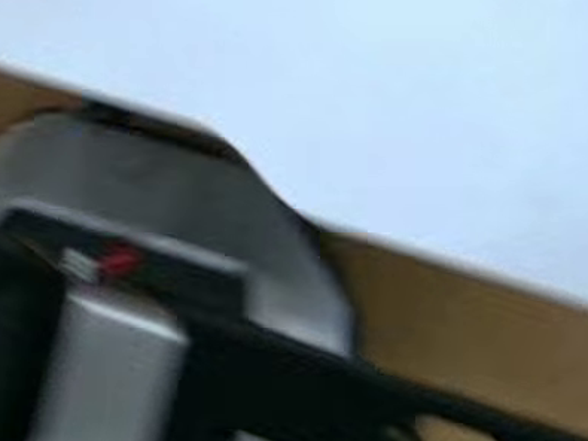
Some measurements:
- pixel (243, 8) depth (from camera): 0.433m
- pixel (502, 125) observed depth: 0.418m
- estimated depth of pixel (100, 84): 0.441m
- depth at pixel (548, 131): 0.415m
